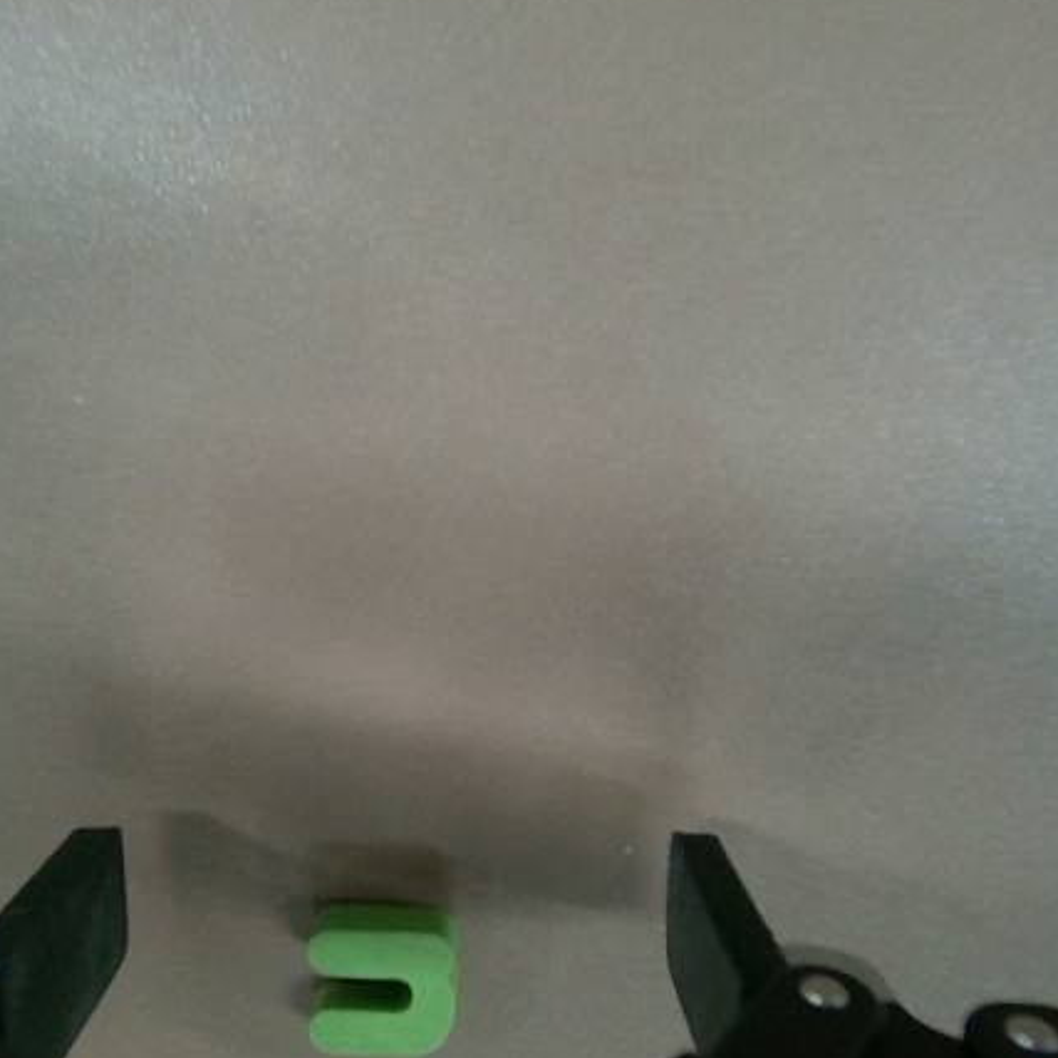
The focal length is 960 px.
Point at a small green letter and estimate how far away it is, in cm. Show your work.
Location: (385, 957)
Edges: (382, 905), (382, 1056)
Size in pixels = 1056 − 905 = 151 px
Real size ≈ 2.5 cm
Distance = focal length × real size ÷ size in pixels = 960 × 2.5 ÷ 151 = 15.9 cm
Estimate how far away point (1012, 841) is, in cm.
15.2
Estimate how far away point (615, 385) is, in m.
0.143
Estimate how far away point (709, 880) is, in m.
0.134
